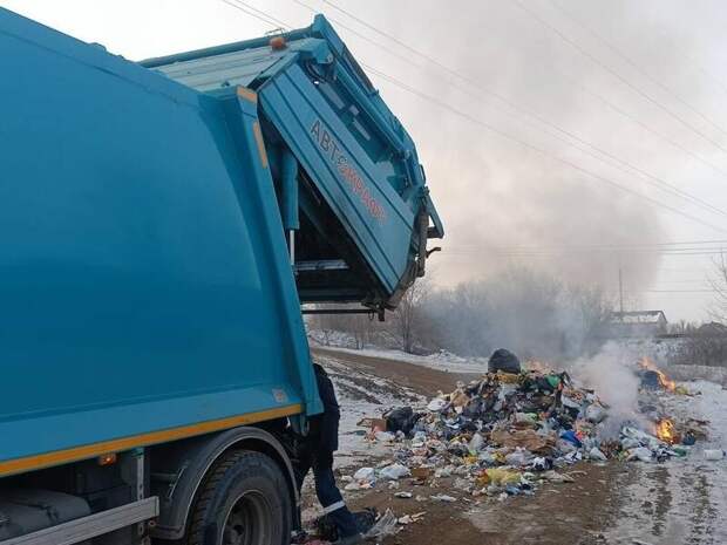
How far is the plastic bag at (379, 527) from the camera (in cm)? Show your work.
Endpoints: (392, 511), (366, 539)
Real size ≈ 29.2 cm
Size in pixels = √((392 - 366)² + (539 - 511)²) = 38 px
Focal length ≈ 680 px
Distance from the camera = focal length × real size / size in pixels = 680 × 29.2 / 38 = 522.5 cm
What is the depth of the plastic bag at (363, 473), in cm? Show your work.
Endpoints: (353, 476), (375, 476)
Real size ≈ 24.3 cm
Size in pixels = 375 - 353 = 22 px
Distance from the camera = focal length × real size / size in pixels = 680 × 24.3 / 22 = 751.1 cm
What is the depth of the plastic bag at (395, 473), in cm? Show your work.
Endpoints: (377, 471), (409, 471)
Real size ≈ 35.2 cm
Size in pixels = 409 - 377 = 32 px
Distance from the camera = focal length × real size / size in pixels = 680 × 35.2 / 32 = 748.0 cm
